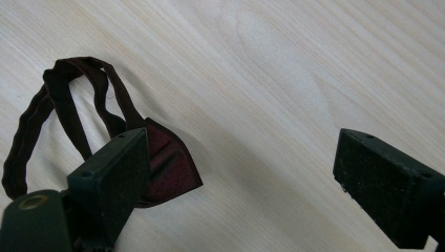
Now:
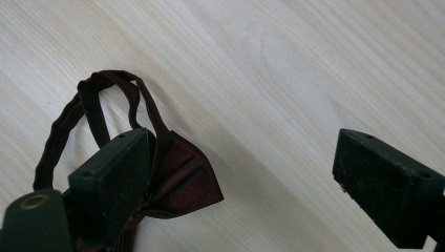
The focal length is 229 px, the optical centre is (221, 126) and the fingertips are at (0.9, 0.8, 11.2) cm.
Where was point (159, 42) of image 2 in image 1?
[128, 25]
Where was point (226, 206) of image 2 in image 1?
[207, 191]
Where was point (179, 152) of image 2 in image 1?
[155, 139]
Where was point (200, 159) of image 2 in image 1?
[177, 144]
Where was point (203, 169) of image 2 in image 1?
[179, 155]
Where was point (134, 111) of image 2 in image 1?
[103, 99]
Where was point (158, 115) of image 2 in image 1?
[129, 101]
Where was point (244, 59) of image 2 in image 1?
[219, 38]
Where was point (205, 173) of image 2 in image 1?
[182, 159]
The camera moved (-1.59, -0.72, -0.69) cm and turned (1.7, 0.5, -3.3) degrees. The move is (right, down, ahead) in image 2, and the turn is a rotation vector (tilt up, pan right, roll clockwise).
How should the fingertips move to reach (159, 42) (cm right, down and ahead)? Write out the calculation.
Match in image 1: (128, 25)
Lens distortion: small
Without the rotation = (128, 25) rotated by (-1.7, -0.5, 3.3) degrees = (133, 28)
Shift in x = 133 − 159 = -26 px
Pixels from centre = 133 − 221 = -88 px
Depth = (focal length × move right − pixels from centre × move ahead) / shift = (229 × (-1.59) − (-88) × (-0.69)) / (-26) = (-364.11 − 60.72) / (-26) = -424.83 / (-26) = 16.3 cm
Right of the camera = (x − centre x) × depth / focal length = (159 − 221) × 16.3 / 229 = -4.4 cm
Down from the camera = (y − centre y) × depth / focal length = (42 − 126) × 16.3 / 229 = -6.0 cm
Offset = (right, down, depth) − fingertips = (-4.4, -6.0, 16.3) − (0.9, 0.8, 11.2) = (-5.3, -6.8, 5.1) cm
Between the fingers? no
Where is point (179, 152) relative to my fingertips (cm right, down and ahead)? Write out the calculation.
Match in image 1: (155, 139)
Lens distortion: small
Without the rotation = (155, 139) rotated by (-1.7, -0.5, 3.3) degrees = (152, 142)
Shift in x = 152 − 179 = -27 px
Pixels from centre = 152 − 221 = -69 px
Depth = (focal length × move right − pixels from centre × move ahead) / shift = (229 × (-1.59) − (-69) × (-0.69)) / (-27) = (-364.11 − 47.61) / (-27) = -411.72 / (-27) = 15.2 cm
Right of the camera = (x − centre x) × depth / focal length = (179 − 221) × 15.2 / 229 = -2.8 cm
Down from the camera = (y − centre y) × depth / focal length = (152 − 126) × 15.2 / 229 = 1.7 cm
Offset = (right, down, depth) − fingertips = (-2.8, 1.7, 15.2) − (0.9, 0.8, 11.2) = (-3.7, 0.9, 4.0) cm
Between the fingers? no
